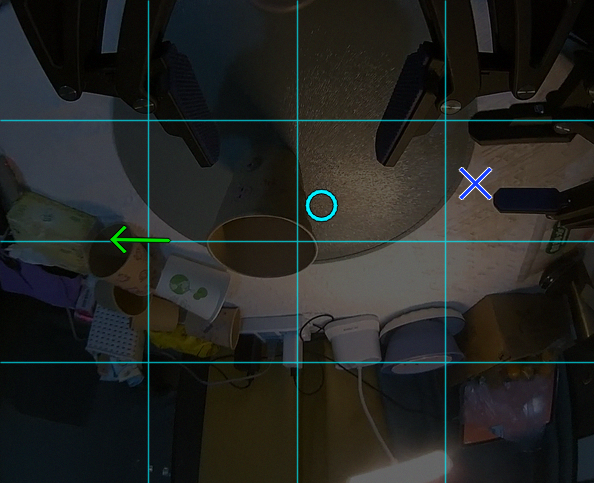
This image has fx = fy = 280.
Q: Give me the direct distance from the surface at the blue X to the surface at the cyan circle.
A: Somewhere around 15.9 centimeters.
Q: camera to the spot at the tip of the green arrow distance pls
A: It's 29.0 centimeters away.
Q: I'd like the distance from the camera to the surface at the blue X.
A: About 23.6 centimeters from the camera.
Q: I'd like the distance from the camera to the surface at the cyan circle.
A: The camera is 26.7 centimeters from the surface at the cyan circle.
